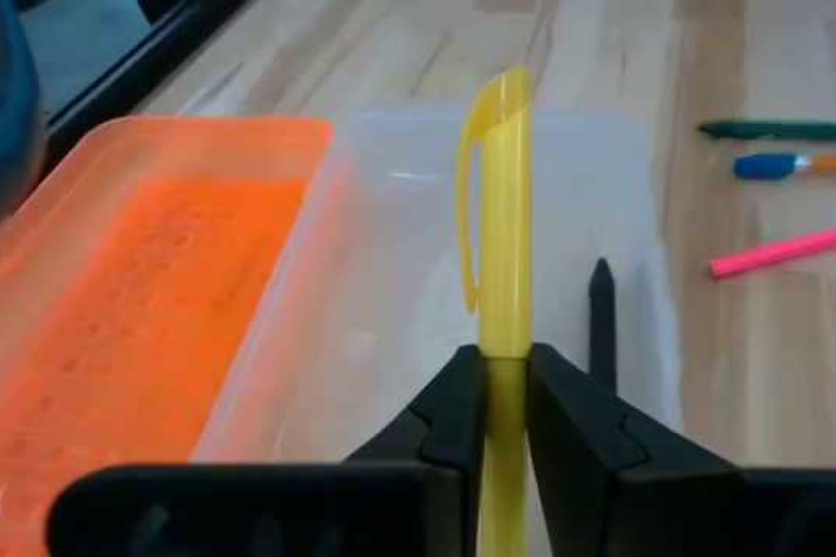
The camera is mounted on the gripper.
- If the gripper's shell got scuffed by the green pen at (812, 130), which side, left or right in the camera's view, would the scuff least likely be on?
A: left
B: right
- A: left
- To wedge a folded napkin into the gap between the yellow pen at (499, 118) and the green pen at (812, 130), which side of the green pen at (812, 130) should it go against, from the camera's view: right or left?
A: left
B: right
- A: left
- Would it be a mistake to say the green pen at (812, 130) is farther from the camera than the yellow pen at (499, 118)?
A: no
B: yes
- A: no
